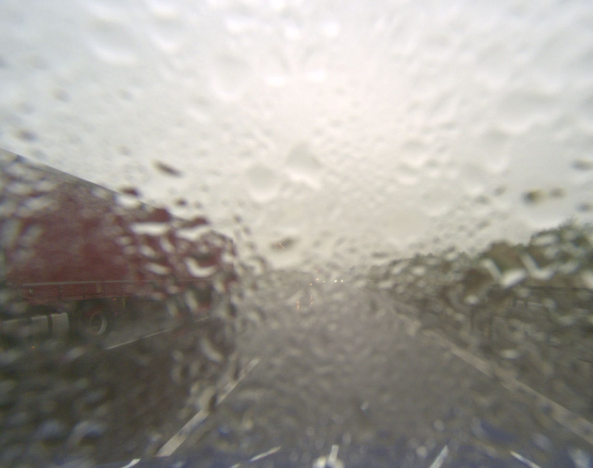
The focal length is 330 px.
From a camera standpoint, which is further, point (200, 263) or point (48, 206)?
point (200, 263)

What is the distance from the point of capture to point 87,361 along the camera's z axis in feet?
23.7

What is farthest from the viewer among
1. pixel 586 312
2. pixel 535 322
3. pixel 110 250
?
pixel 110 250

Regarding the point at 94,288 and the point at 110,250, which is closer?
the point at 94,288

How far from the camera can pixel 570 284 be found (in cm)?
3819

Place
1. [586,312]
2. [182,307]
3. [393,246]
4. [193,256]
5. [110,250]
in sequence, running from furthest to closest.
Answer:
[193,256], [182,307], [110,250], [586,312], [393,246]

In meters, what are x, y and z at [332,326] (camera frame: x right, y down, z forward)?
(1.17, 2.86, 9.86)

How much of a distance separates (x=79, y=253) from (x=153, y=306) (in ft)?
10.7

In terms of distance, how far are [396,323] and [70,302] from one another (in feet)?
29.1

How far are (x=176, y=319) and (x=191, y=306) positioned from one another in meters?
0.85

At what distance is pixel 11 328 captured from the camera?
260 inches

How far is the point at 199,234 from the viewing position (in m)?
15.5

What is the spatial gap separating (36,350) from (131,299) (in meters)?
3.32

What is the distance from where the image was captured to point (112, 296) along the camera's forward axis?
9337 millimetres

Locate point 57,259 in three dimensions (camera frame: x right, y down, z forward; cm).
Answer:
(-501, 63, 780)

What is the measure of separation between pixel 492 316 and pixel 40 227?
10485mm

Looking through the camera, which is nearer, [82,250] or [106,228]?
[82,250]

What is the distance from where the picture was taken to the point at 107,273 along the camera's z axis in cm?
929

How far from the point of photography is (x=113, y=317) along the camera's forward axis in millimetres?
9383

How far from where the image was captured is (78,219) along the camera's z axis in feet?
28.1

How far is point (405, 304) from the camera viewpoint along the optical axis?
17535 mm

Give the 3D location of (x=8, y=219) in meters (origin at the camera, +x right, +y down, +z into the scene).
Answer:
(-5.24, -0.19, 6.98)

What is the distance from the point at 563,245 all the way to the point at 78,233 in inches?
3056
